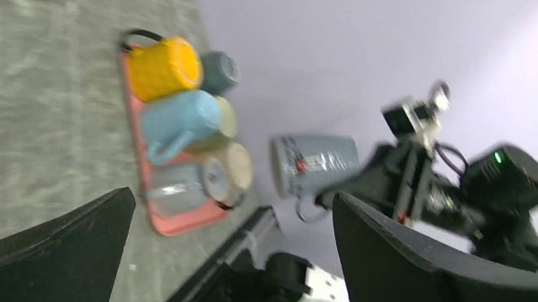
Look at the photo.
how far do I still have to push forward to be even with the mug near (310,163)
15.0 cm.
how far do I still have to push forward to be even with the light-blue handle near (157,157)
24.2 cm.
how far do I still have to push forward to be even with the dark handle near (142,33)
38.4 cm.
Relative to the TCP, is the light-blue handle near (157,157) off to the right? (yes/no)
No.
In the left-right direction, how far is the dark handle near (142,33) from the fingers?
14.7 cm to the left.
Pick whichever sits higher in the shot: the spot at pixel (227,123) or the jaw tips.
The spot at pixel (227,123).
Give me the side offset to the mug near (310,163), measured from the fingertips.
7.2 cm to the right.
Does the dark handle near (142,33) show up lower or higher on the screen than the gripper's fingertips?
Higher.
